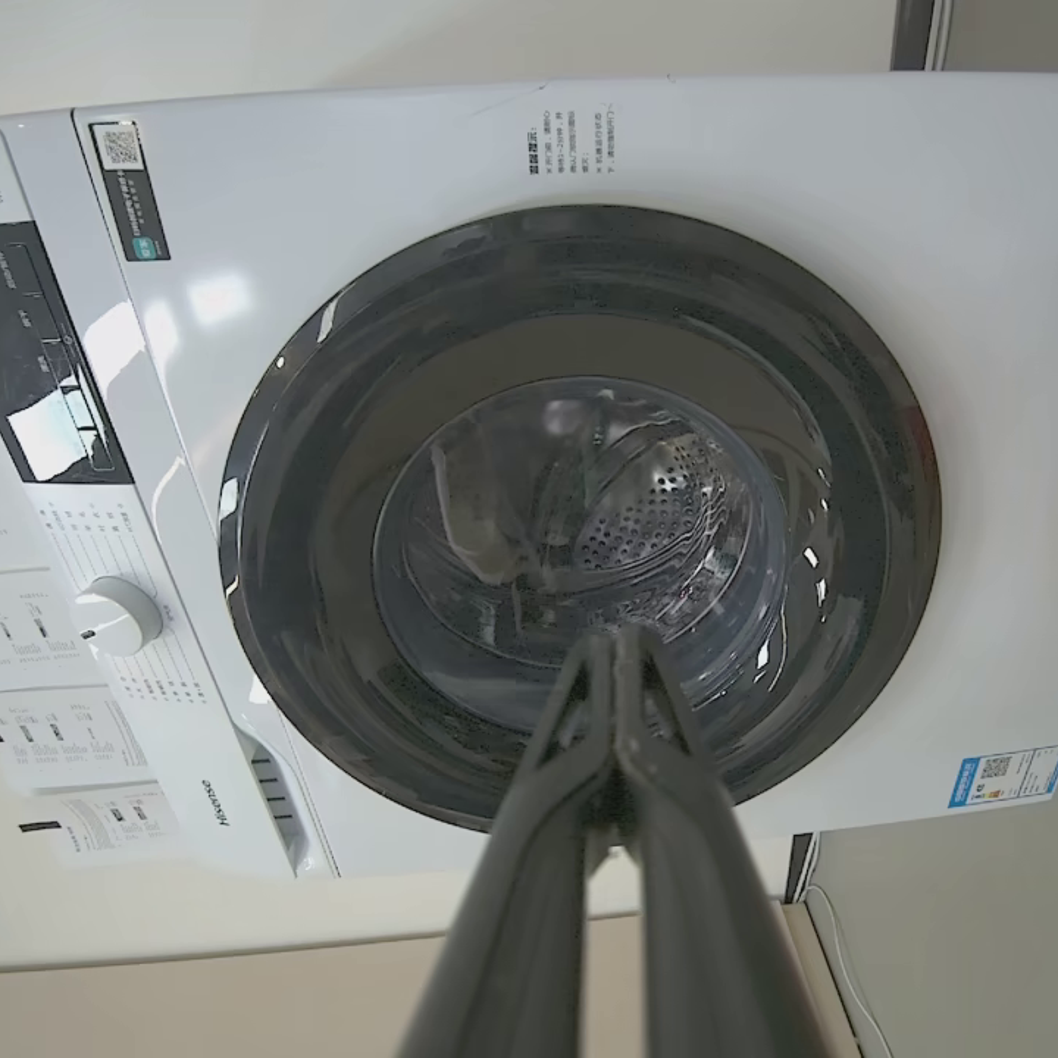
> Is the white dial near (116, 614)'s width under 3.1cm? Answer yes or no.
No.
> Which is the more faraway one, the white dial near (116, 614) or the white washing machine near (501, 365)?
The white dial.
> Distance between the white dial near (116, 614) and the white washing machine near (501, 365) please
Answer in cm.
32.8cm.
